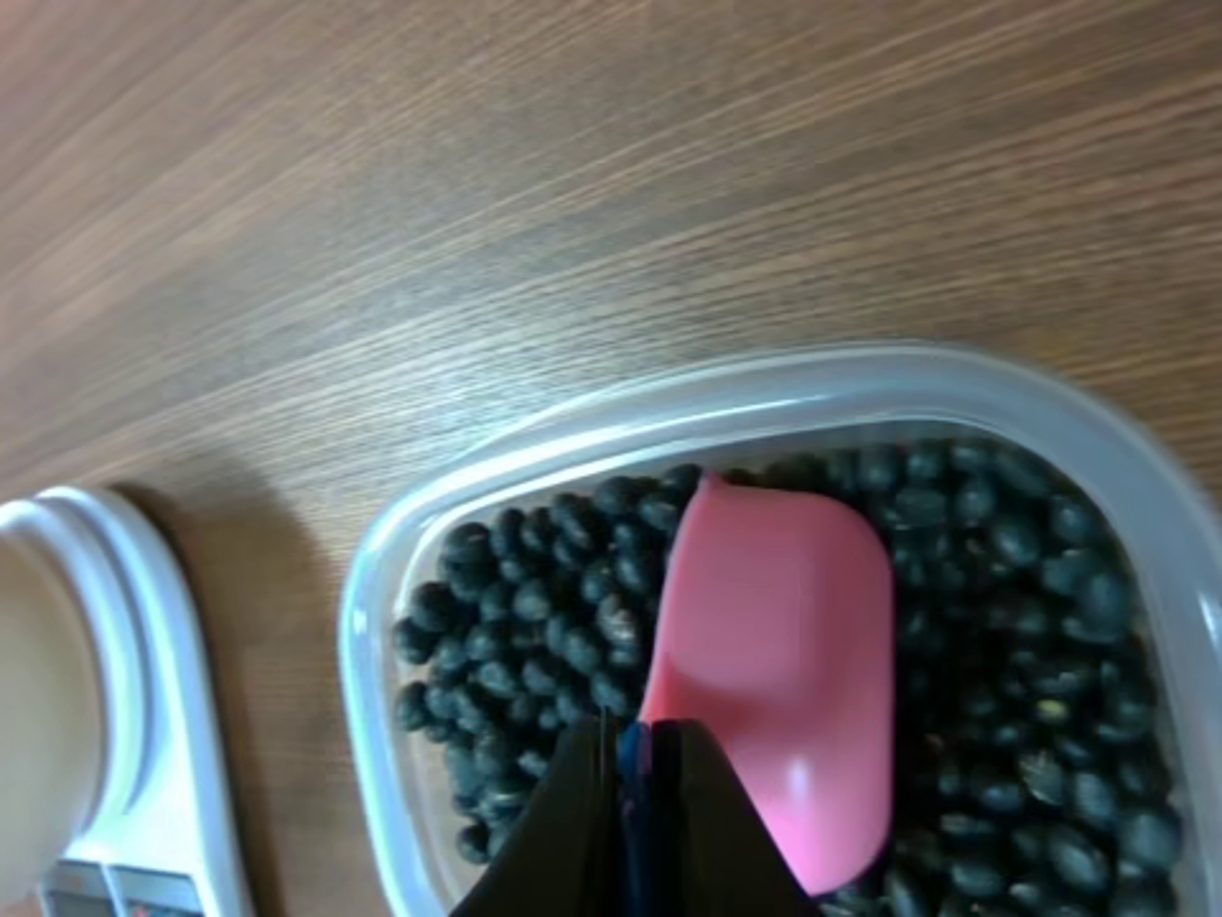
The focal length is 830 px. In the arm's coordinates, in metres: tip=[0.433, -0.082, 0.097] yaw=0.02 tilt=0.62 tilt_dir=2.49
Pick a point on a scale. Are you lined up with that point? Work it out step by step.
Scale: pixel (151, 857)
Going straight down, the gripper lands at: (876, 585)
Error right in the picture ≈ -0.278 m
Error up in the picture ≈ -0.138 m
Picture right, in the arm's axes = (cos(yaw), sin(yaw)) = (cos(0.02), sin(0.02)) = (1.000, 0.020)
Picture up, in the arm's axes = (-sin(yaw), cos(yaw)) = (-0.020, 1.000)
Move = error right × picture right + error up × picture up = -0.278 × (1.000, 0.020) + (-0.138) × (-0.020, 1.000) = (-0.275, -0.144) m
Goal = tip + move = (0.433, -0.082) + (-0.275, -0.144) = (0.158, -0.226) m
Distance to move = √((-0.275)² + (-0.144)²) = 0.310 m
Lined up (within 0.02 m)? 0.310 ≥ 0.02, so no
